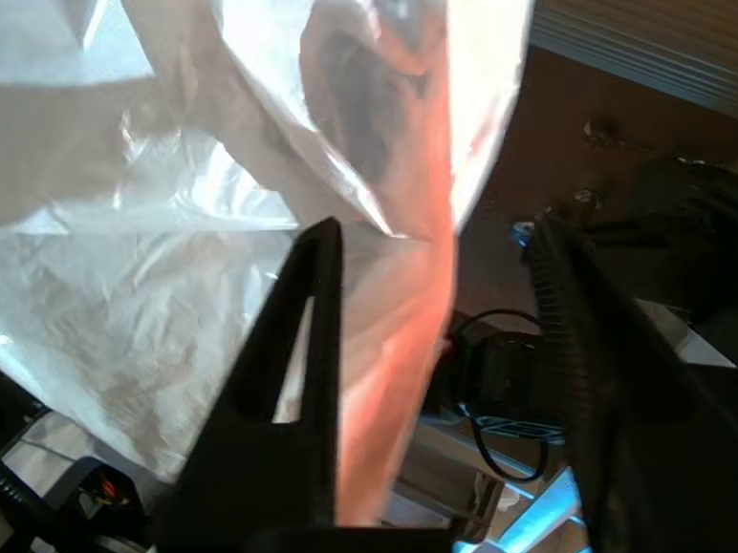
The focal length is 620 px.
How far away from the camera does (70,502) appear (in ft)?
1.729

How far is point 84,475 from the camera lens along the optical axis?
0.540 metres

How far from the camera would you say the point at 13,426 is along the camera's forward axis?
1.470 feet

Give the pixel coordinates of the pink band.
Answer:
(391, 346)

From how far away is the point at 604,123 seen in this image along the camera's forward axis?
0.938 metres

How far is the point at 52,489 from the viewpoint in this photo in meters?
0.516

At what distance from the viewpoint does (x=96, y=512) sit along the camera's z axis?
54.3 cm
